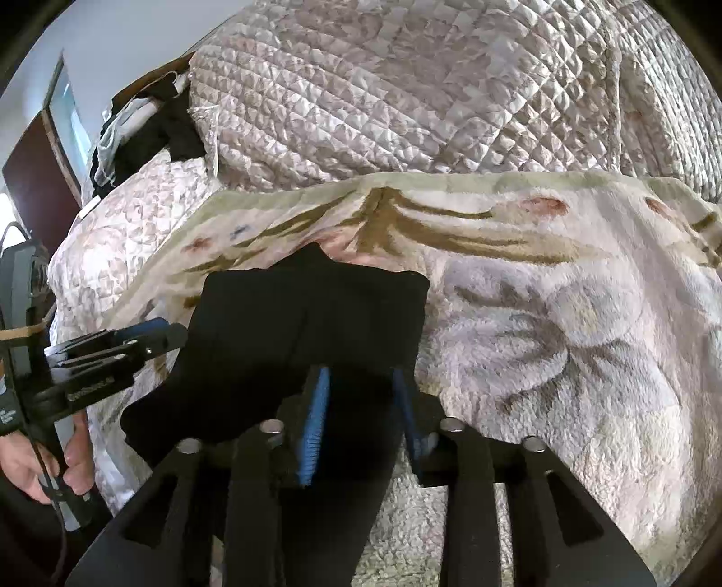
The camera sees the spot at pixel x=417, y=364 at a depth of 16.5 cm.
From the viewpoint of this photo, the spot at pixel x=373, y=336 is 16.1 cm away.
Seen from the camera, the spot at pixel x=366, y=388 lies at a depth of 14.1 cm.
